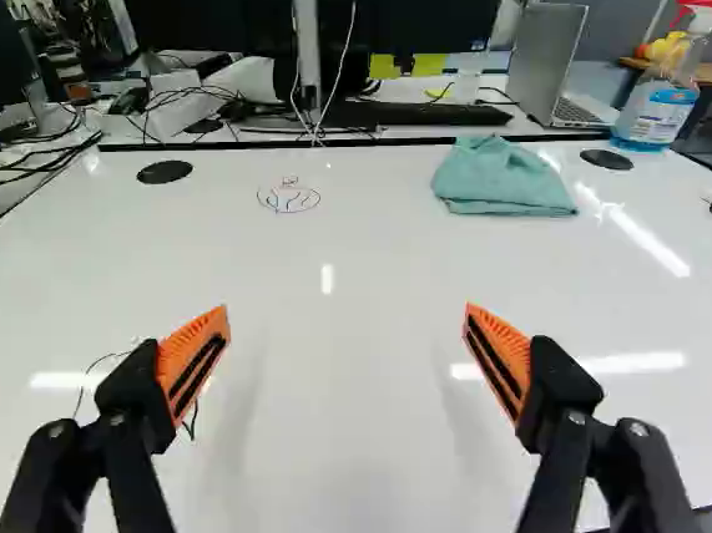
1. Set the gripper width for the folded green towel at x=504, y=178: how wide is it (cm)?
That'd be about 19.5 centimeters.
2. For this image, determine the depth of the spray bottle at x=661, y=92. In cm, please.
The camera is 53.5 centimeters from the spray bottle at x=661, y=92.
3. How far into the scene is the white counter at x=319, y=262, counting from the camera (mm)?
Depth: 337 millimeters.
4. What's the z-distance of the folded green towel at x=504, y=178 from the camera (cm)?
About 44.1 centimeters.
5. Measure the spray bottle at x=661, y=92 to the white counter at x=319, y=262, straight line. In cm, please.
Roughly 72.3 centimeters in a straight line.
